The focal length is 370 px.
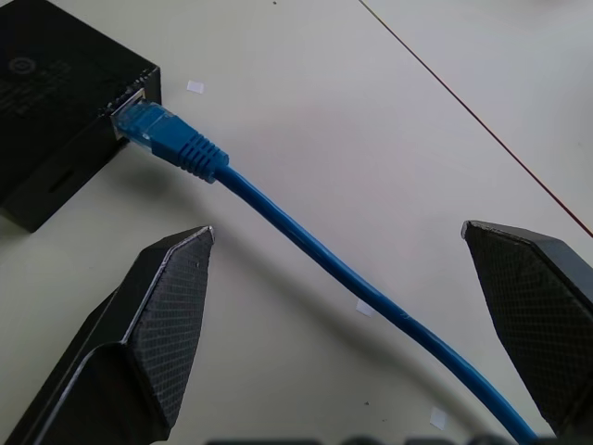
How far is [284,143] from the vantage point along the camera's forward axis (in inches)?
5.36

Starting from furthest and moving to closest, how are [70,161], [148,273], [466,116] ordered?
1. [466,116]
2. [70,161]
3. [148,273]

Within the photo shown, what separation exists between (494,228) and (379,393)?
5.6cm

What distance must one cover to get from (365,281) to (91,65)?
107mm

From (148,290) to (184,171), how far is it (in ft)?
0.223

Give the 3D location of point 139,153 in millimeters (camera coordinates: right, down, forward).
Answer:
(-52, -23, 123)

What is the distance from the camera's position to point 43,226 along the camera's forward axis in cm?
10.5

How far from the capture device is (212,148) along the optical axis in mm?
112

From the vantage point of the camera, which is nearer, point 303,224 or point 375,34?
point 303,224

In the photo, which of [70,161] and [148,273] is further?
[70,161]

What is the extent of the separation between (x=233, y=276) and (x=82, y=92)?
0.233 ft

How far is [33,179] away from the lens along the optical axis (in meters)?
0.095

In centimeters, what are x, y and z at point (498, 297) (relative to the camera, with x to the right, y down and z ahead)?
(4.7, 1.7, 8.3)

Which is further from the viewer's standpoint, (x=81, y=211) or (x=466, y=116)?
(x=466, y=116)

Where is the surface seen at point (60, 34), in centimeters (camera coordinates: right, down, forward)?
(-7.4, -6.0, 11.5)

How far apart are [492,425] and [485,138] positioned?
0.121 metres

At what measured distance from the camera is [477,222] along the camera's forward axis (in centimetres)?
9.7

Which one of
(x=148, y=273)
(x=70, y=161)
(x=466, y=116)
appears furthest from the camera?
(x=466, y=116)

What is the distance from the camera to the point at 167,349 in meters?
0.069

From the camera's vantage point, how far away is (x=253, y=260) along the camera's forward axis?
11.3cm

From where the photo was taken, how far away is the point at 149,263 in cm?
6.9

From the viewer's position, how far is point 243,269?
111mm

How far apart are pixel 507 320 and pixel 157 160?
0.111 m
